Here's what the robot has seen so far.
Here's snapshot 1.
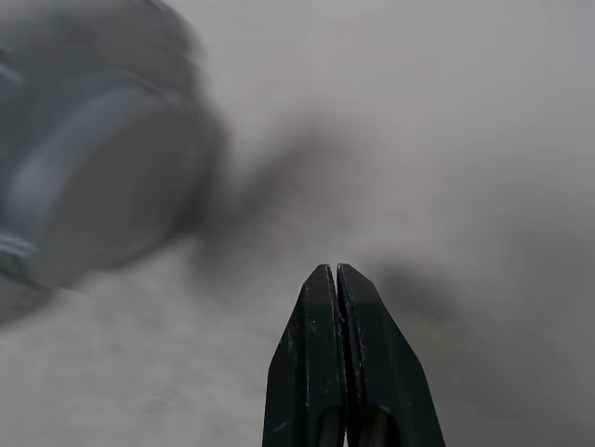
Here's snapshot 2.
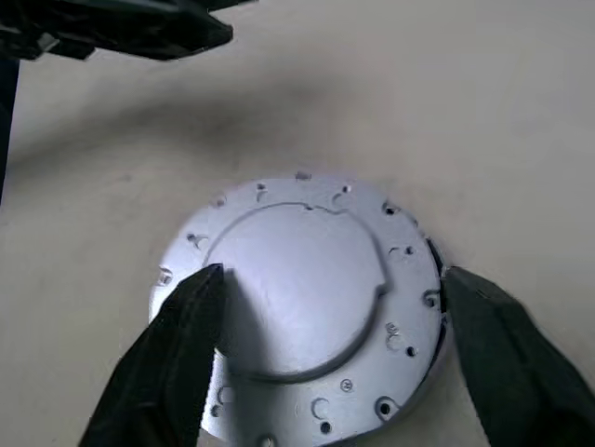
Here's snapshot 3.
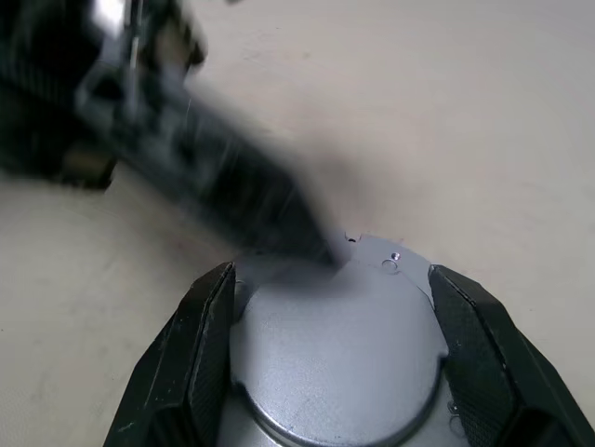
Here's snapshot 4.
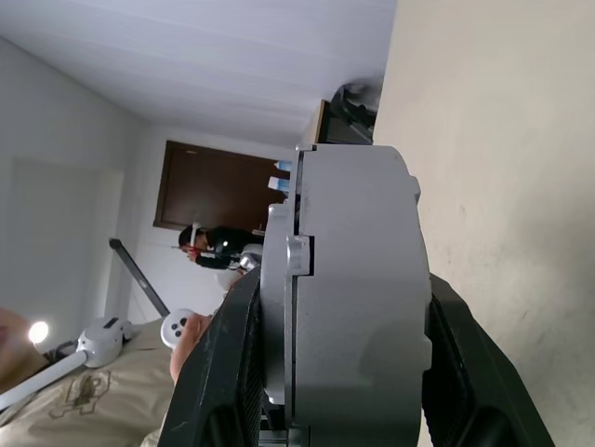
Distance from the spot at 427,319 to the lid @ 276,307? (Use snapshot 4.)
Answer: Roughly 2.9 cm in a straight line.
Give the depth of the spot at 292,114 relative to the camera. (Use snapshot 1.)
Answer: I'd say 16.3 cm.
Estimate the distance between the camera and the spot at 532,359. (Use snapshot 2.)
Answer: Looks like 6.5 cm.
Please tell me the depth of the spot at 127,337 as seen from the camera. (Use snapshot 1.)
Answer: The camera is 14.0 cm from the spot at 127,337.
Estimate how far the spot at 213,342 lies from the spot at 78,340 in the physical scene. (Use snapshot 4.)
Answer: Best guess: 89.3 cm.
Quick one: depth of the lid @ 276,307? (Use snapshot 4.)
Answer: The camera is 7.5 cm from the lid @ 276,307.
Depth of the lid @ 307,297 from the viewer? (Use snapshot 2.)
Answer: Around 10.0 cm.
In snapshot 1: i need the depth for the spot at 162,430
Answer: Depth: 12.4 cm.
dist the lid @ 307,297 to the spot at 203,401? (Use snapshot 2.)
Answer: Roughly 3.7 cm.
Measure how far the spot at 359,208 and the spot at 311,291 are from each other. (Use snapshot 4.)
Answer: They're about 2.1 cm apart.
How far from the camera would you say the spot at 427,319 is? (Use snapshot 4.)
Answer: 6.6 cm, roughly.
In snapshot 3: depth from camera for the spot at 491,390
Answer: About 6.9 cm.
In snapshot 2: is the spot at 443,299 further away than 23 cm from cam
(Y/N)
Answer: N.
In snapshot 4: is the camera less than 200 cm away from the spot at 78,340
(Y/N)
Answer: Y.
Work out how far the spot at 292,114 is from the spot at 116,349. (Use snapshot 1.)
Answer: Roughly 12.1 cm.
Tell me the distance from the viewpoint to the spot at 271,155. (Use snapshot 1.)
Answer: The camera is 15.9 cm from the spot at 271,155.
